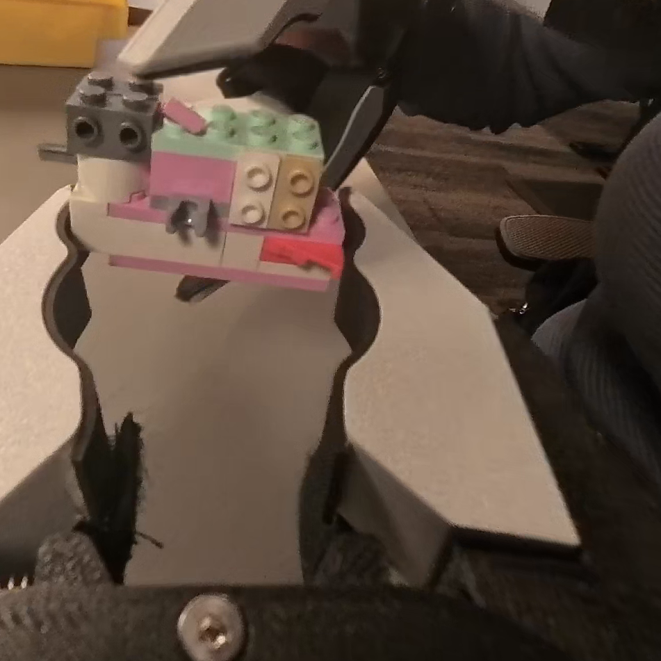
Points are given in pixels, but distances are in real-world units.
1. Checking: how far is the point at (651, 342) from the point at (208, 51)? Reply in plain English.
The distance is about 23.7 centimeters.
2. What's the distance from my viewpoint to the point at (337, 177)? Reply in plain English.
I'd estimate 18.8 centimeters.
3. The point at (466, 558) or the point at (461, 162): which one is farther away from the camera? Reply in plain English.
That would be the point at (461, 162).
